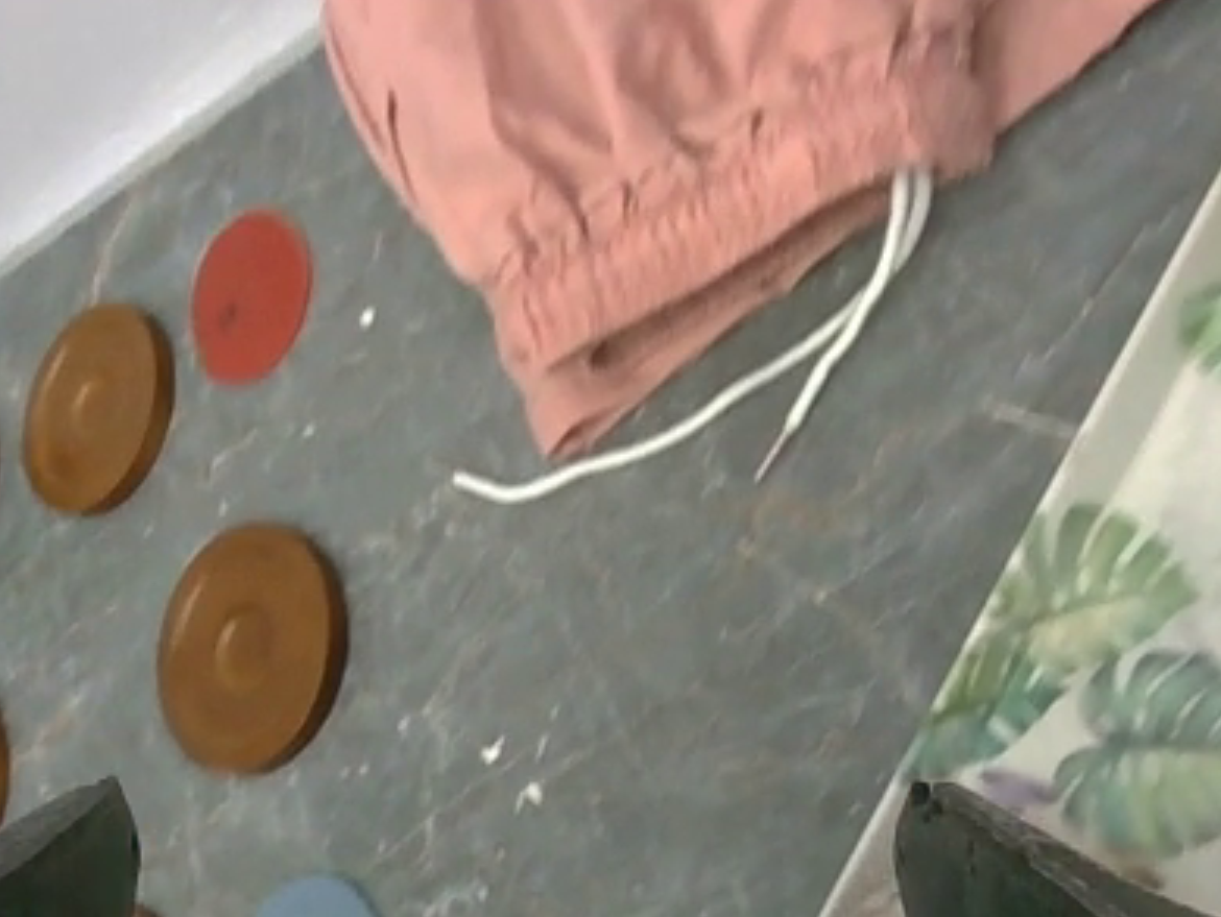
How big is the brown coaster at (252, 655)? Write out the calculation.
Actual size ≈ 10.7 cm
Opposite edges: (252, 524), (252, 771)
Apparent size = 771 − 524 = 247 px
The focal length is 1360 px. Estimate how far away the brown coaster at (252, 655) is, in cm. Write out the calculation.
Distance = focal length × actual size ÷ apparent size = 1360 × 10.7 ÷ 247 = 58.9 cm
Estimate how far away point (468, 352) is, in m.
0.541
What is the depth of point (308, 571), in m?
0.563
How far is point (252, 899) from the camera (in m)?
0.569
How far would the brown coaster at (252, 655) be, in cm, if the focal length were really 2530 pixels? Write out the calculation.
Distance = focal length × actual size ÷ apparent size = 2530 × 10.7 ÷ 247 = 109.6 cm
